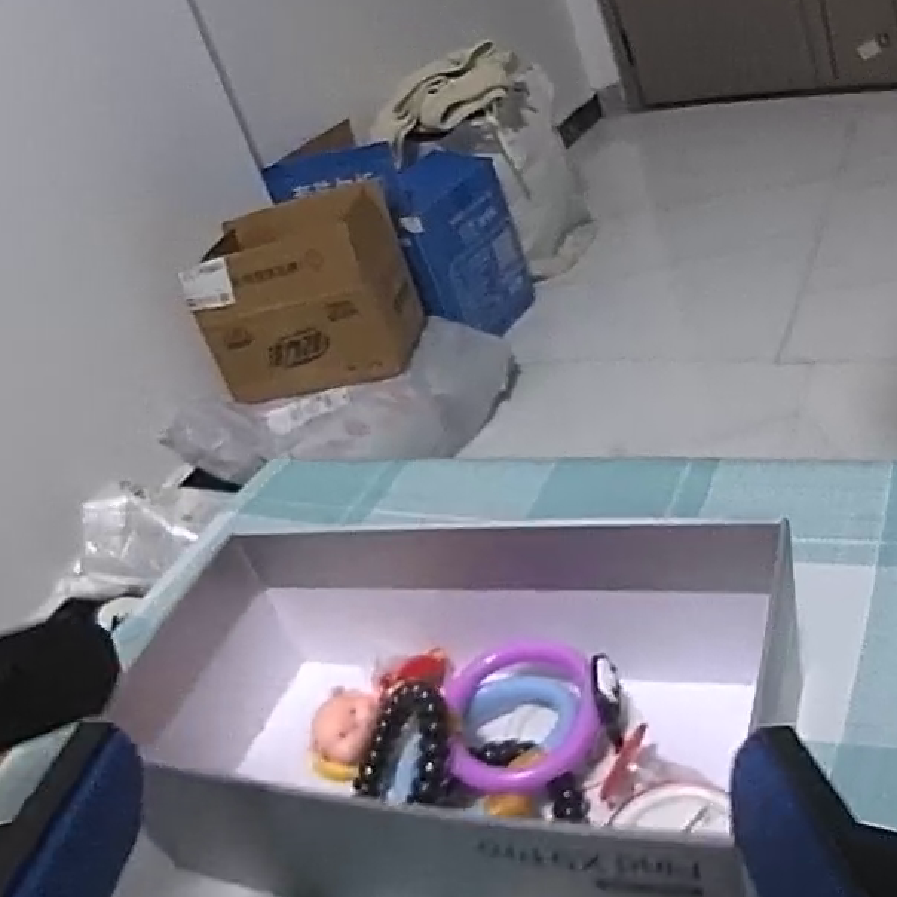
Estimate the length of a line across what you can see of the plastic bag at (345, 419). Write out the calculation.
Physical span: about 46.3 cm
Edges: (202, 469), (513, 363)
Apparent span = sqrt((513 - 202)^2 + (469 - 363)^2) = 329 px
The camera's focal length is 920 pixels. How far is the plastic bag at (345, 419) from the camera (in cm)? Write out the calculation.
Depth = focal length * physical span / apparent span = 920 * 46.3 / 329 = 129.5 cm
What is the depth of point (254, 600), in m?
0.31
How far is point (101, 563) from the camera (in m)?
1.12
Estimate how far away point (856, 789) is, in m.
0.22
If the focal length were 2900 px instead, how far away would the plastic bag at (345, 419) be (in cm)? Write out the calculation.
Depth = focal length * physical span / apparent span = 2900 * 46.3 / 329 = 408.1 cm
